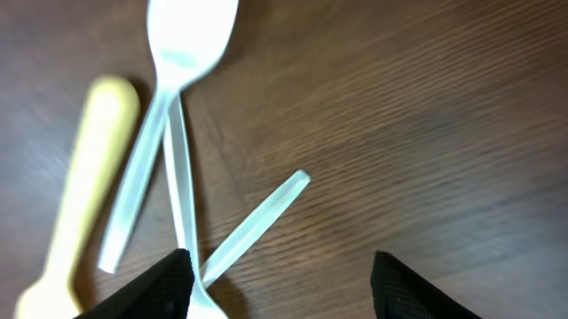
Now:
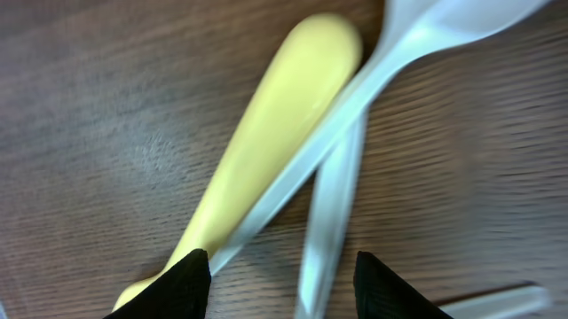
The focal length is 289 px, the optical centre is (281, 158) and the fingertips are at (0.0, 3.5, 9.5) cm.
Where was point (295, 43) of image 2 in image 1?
[94, 96]
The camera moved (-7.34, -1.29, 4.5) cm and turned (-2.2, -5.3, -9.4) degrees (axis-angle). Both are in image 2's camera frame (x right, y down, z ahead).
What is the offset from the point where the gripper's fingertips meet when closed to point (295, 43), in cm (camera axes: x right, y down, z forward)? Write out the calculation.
Same point in image 1: (94, 96)
Lens distortion: small
With the camera's turn undone = (94, 96) rotated by (2.2, 5.3, 9.4) degrees = (141, 61)
Shift in x = 141 - 295 = -154 px
Pixels from centre = 141 - 281 = -140 px
Depth = (focal length × move right - pixels from centre × move ahead) / shift = (289 × (-7.34) - (-140) × 4.5) / (-154) = (-2121.26 - (-630)) / (-154) = -1491.26 / (-154) = 9.7 cm
Right of the camera = (x - centre x) × depth / focal length = (295 - 281) × 9.7 / 289 = 0.5 cm
Down from the camera = (y - centre y) × depth / focal length = (43 - 158) × 9.7 / 289 = -3.9 cm
From the fingertips = (right, down, depth) - fingertips = (0.5, -3.9, 9.7) - (0.0, 3.5, 9.5) = (0.5, -7.4, 0.2) cm
Between the fingers? no
